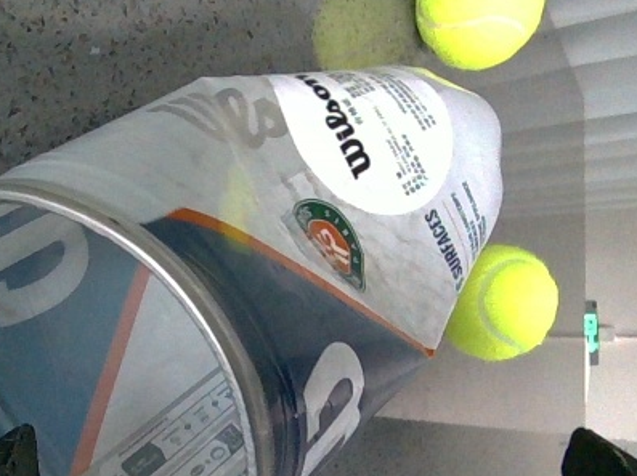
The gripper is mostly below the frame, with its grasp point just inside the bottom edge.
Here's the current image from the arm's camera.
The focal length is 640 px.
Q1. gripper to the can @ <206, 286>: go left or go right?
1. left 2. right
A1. 1

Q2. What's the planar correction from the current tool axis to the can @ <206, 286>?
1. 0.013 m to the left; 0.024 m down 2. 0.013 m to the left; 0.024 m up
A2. 2

